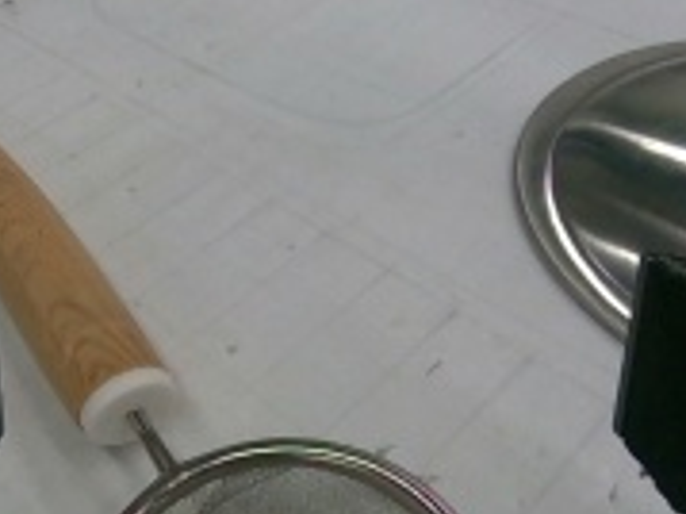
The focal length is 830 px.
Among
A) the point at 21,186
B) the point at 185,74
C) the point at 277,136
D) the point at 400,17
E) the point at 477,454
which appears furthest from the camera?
the point at 400,17

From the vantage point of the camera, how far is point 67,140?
9.42 inches

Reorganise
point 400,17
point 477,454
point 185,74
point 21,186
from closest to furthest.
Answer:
point 477,454 < point 21,186 < point 185,74 < point 400,17

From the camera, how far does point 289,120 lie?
24.6cm

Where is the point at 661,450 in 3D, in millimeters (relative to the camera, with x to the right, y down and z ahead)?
(35, 22, 100)

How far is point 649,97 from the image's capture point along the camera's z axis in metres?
0.245

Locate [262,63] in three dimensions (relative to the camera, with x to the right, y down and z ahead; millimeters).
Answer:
(-27, -63, 269)

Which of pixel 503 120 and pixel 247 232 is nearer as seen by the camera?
pixel 247 232

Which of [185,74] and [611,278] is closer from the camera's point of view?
[611,278]

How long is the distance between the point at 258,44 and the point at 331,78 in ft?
0.107

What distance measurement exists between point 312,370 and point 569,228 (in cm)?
7.4

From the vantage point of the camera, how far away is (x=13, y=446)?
16.4cm

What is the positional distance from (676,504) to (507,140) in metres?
0.157

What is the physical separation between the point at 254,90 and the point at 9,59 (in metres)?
0.089

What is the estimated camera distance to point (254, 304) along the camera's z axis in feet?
0.637

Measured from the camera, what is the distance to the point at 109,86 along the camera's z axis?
0.854ft

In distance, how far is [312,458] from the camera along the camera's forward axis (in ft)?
0.516

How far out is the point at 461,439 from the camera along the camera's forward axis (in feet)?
0.558

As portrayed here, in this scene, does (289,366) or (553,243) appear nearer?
(289,366)

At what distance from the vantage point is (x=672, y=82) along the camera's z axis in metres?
0.250

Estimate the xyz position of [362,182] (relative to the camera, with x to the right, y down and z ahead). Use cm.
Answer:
(0.4, -2.0, 22.7)

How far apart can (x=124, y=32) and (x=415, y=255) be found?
14.4cm

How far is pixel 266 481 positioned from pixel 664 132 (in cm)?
14.4
